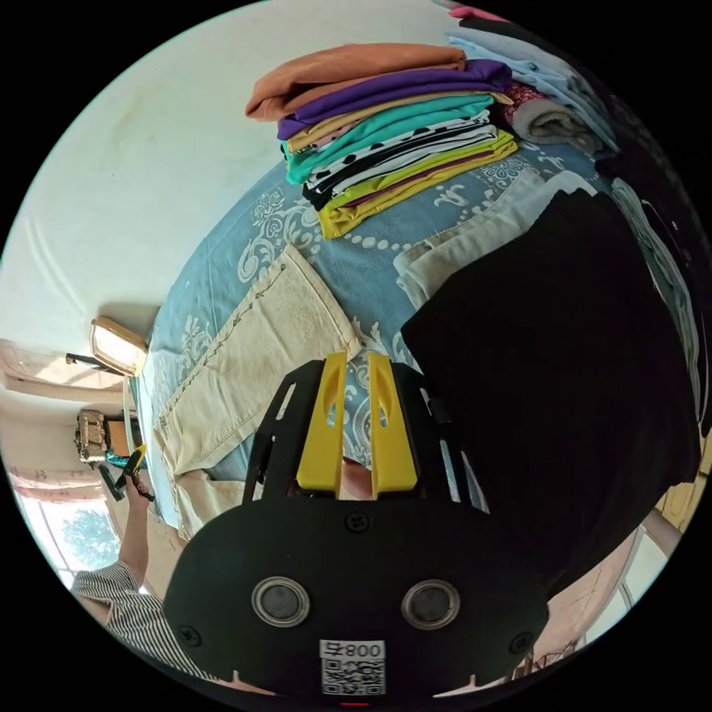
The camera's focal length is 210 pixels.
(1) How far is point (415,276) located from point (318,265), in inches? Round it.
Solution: They're about 6 inches apart.
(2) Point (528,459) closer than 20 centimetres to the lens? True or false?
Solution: true
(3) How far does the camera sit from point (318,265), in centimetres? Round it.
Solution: Around 26 centimetres.
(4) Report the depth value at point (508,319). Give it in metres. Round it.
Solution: I'd say 0.10 metres.
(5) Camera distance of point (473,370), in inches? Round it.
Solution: Maybe 4 inches.
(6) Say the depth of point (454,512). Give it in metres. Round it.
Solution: Point (454,512) sits about 0.04 metres away.
